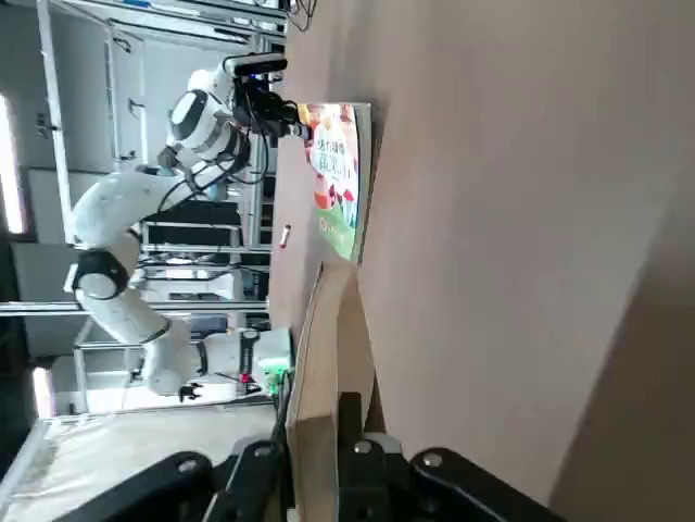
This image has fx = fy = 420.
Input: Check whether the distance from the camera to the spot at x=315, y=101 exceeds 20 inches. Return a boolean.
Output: true
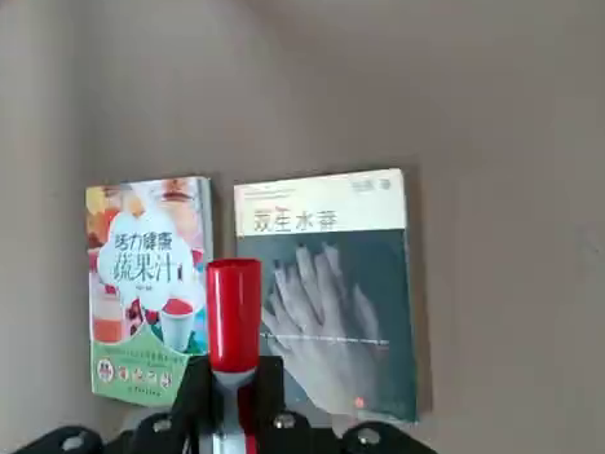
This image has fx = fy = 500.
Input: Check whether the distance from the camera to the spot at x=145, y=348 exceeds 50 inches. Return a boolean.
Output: false
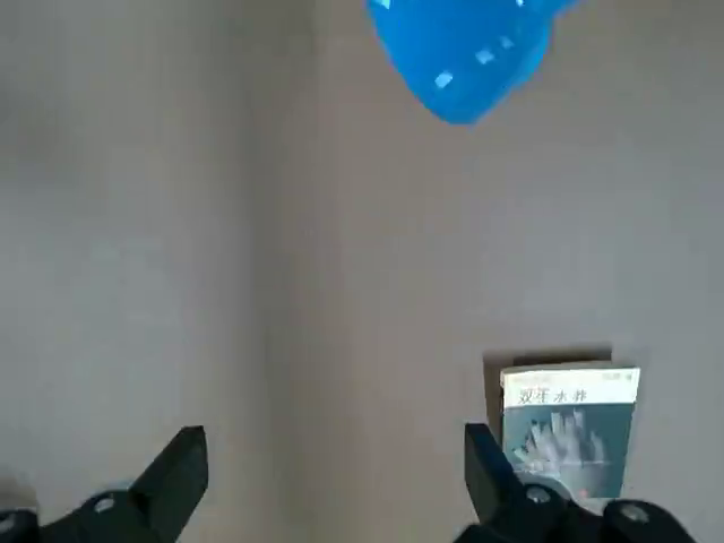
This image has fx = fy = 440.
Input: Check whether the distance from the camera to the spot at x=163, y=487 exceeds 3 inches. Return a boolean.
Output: true
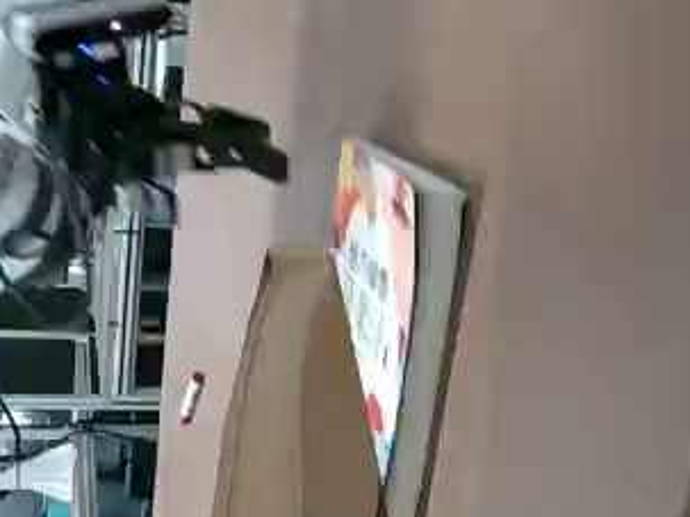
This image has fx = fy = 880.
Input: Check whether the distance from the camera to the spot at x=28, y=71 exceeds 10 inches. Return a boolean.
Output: true
